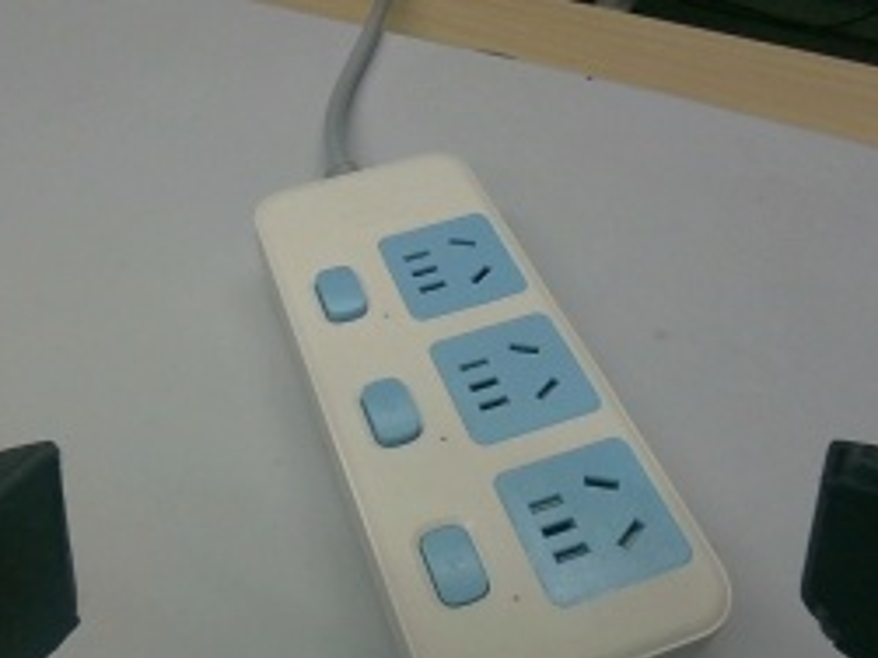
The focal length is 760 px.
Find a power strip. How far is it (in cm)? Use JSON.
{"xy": [547, 568], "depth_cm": 16.5}
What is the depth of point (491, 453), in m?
0.182
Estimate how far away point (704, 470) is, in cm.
21.0
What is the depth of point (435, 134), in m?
0.299
